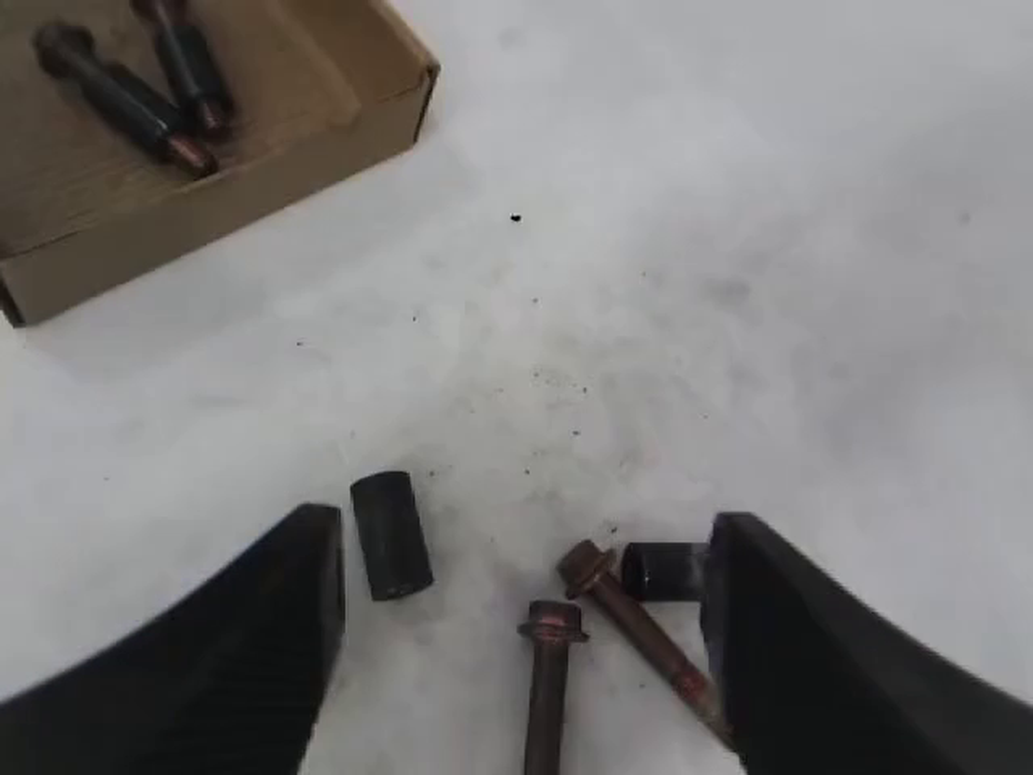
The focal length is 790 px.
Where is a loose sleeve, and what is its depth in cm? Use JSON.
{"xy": [391, 535], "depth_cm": 22.4}
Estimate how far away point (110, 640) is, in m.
0.207
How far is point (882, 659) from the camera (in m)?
0.078
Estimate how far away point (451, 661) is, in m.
0.226
